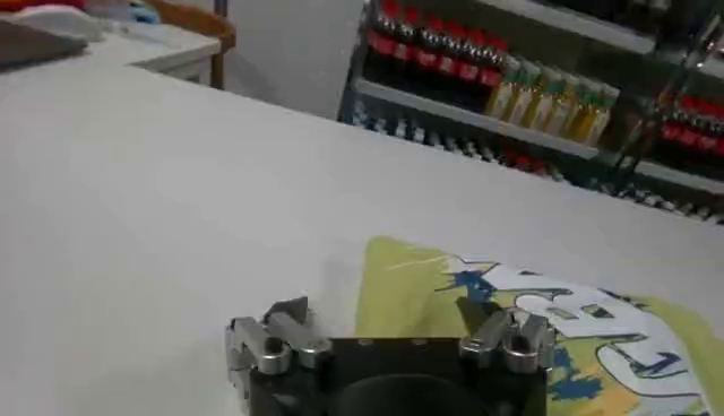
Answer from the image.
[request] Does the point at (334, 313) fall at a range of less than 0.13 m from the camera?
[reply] no
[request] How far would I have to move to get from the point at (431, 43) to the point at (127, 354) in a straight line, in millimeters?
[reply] The 3D distance between the point at (431, 43) and the point at (127, 354) comes to 1216 mm.
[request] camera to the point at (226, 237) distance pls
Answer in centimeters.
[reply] The camera is separated from the point at (226, 237) by 27 cm.
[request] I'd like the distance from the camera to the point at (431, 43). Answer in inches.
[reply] The camera sees the point at (431, 43) at a depth of 46 in.
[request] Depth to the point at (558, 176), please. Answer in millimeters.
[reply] Looking through the camera, the point at (558, 176) is about 1420 mm away.
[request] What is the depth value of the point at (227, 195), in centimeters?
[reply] Relative to the camera, the point at (227, 195) sits at a depth of 32 cm.
